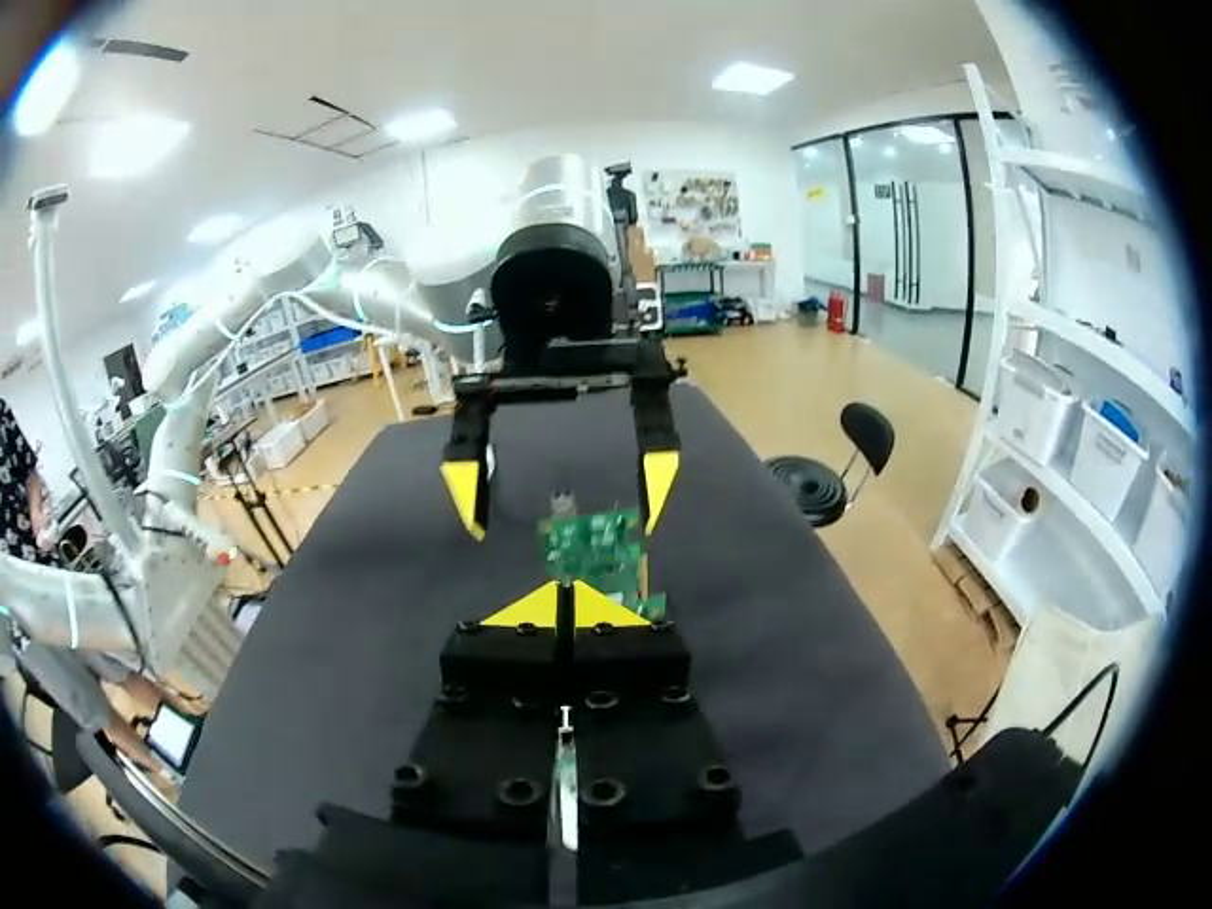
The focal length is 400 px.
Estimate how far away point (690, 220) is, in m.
3.637
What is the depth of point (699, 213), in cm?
360.2
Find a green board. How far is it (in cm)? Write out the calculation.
Pixel: (595, 550)
Edges: (547, 574), (643, 563)
Apparent size = √((643 − 547)² + (574 − 563)²) = 97 px
Physical size ≈ 6.8 cm
Depth = focal length × physical size ÷ apparent size = 400 × 6.8 ÷ 97 = 28.0 cm
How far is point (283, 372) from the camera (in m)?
3.837
